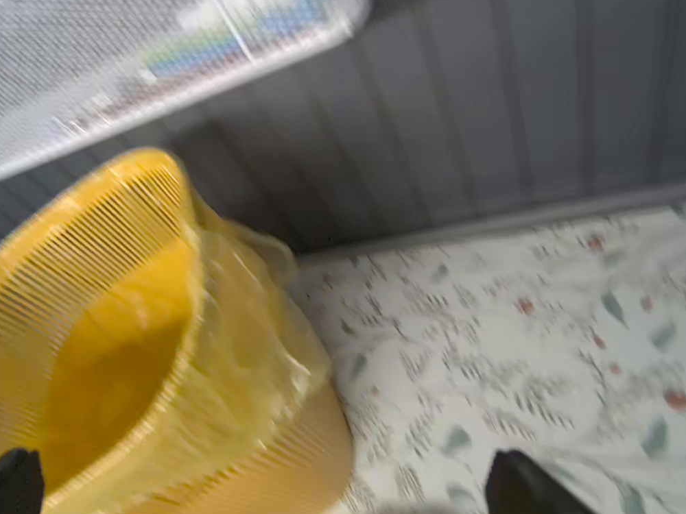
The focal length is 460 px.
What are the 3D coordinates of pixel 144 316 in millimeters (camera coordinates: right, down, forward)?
(-220, 60, 482)

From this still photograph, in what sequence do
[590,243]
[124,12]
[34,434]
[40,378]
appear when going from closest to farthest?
[124,12], [34,434], [40,378], [590,243]

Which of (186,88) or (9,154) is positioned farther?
(9,154)

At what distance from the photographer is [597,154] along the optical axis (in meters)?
0.508

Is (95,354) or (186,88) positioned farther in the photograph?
(95,354)

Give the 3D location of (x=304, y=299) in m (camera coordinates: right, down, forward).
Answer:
(-0.056, 0.050, 0.605)

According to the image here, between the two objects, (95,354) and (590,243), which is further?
(590,243)

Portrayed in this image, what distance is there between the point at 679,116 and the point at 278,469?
1.492 feet

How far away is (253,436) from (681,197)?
0.467 m

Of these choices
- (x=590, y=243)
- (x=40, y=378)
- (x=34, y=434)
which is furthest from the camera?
(x=590, y=243)

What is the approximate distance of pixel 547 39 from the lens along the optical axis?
0.399 m

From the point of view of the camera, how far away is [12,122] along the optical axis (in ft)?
1.221

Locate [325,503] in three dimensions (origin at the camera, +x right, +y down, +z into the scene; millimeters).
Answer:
(-22, 211, 451)

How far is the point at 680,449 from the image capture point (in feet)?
1.355

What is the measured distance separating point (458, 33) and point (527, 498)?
1.229 ft

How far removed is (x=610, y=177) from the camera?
53.6cm

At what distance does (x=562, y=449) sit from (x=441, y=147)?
276 mm

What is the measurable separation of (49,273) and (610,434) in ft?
1.659

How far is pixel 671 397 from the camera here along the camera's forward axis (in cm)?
43.0

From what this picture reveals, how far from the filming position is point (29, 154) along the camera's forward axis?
32.2cm

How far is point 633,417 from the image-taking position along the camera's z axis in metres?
0.432

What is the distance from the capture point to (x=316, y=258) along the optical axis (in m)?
0.639

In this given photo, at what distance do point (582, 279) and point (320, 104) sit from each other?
30.2 cm
